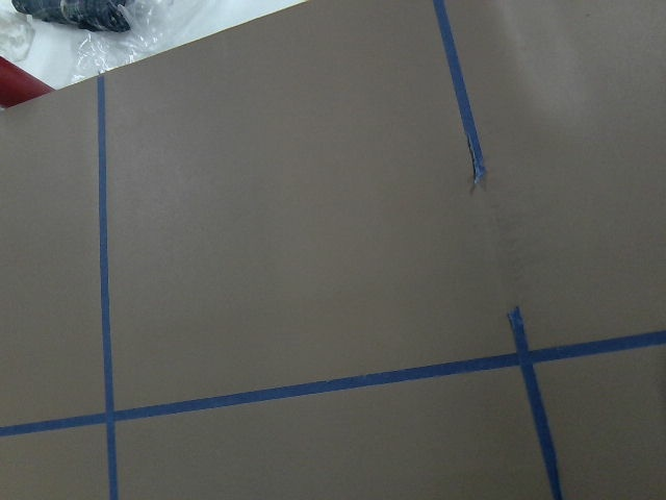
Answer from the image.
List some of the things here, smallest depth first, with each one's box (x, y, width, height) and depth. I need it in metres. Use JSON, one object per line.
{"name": "red cylindrical object", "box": [0, 57, 53, 50], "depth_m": 0.657}
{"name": "clear plastic bag", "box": [72, 0, 139, 82], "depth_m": 0.704}
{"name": "clear plastic bag", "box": [0, 2, 34, 61], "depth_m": 0.788}

